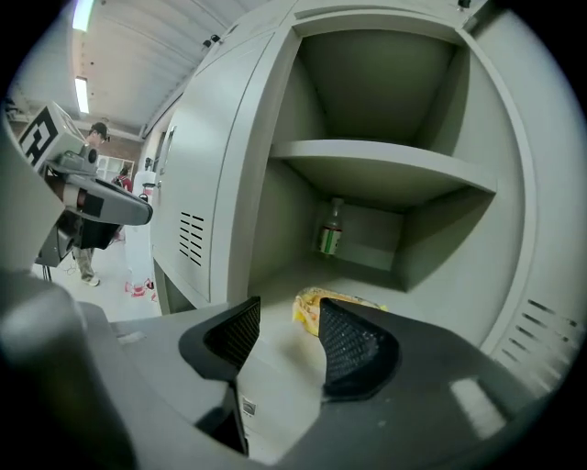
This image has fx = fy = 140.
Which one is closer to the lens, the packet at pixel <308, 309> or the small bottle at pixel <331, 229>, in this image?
packet
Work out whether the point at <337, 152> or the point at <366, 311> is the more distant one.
point at <337, 152>
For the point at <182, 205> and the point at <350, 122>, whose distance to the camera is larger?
point at <350, 122>
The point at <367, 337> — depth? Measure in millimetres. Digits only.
48
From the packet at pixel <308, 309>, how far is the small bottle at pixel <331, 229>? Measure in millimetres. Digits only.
317
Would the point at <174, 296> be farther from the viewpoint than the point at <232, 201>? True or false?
True.
